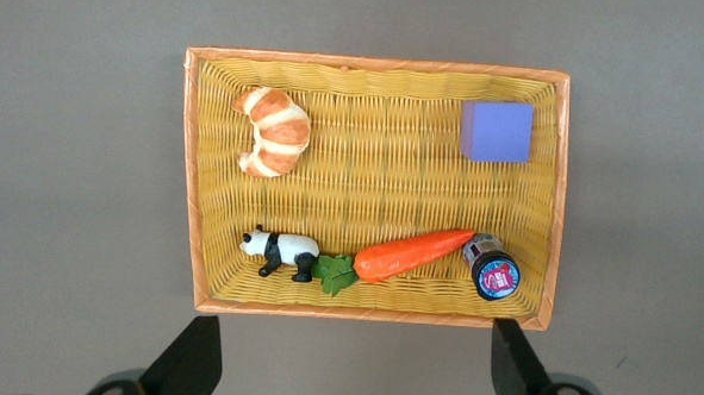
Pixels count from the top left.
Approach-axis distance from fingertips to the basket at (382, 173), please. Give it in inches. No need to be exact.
15

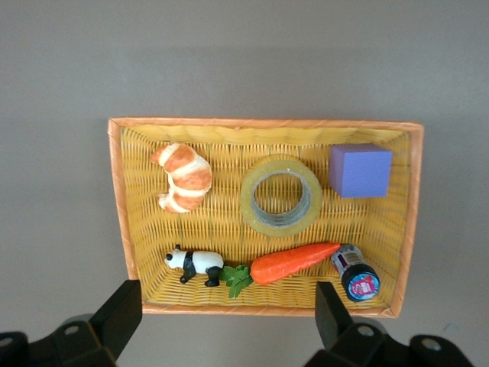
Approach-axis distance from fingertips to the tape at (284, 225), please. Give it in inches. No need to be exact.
10

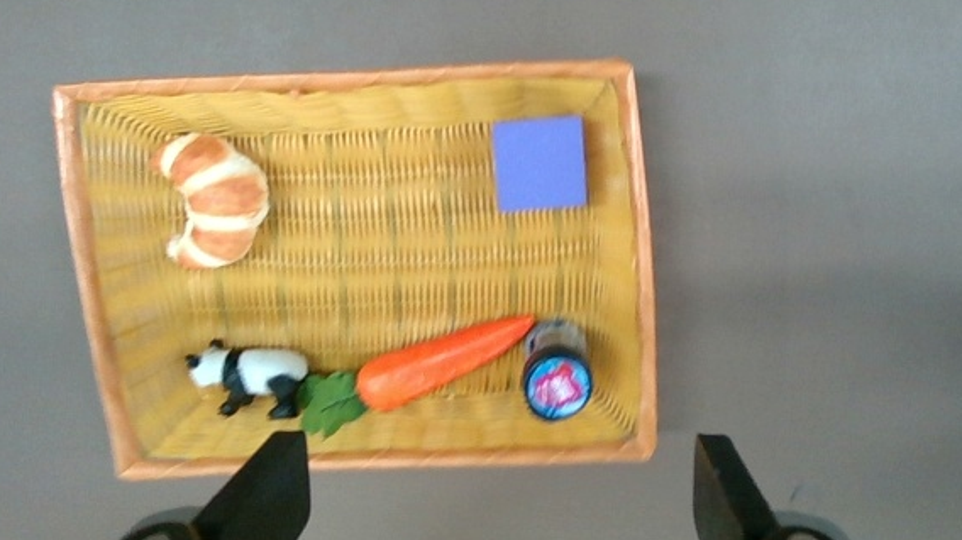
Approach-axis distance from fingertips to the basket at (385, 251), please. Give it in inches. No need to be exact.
14

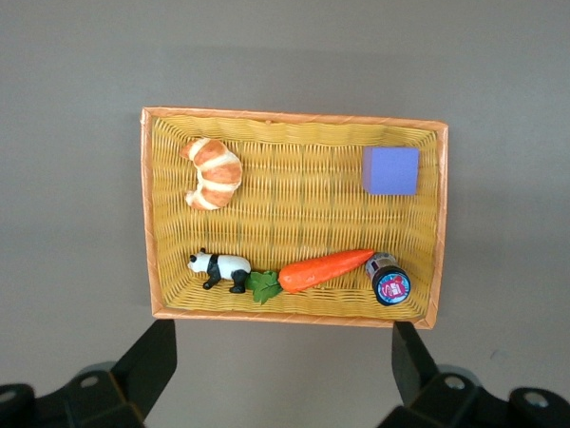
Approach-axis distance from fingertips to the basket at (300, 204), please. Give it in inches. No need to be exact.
15

